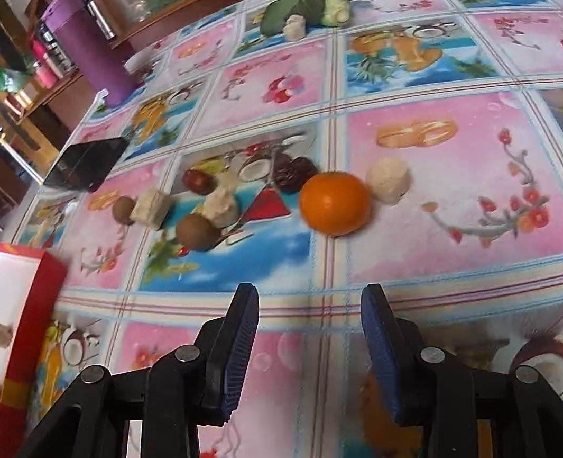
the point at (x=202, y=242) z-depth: 19.6 centimetres
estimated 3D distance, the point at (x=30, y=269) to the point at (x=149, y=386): 33.5 centimetres
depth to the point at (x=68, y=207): 33.4 centimetres
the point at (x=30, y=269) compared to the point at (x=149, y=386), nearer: the point at (x=149, y=386)
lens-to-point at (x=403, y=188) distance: 16.5 centimetres
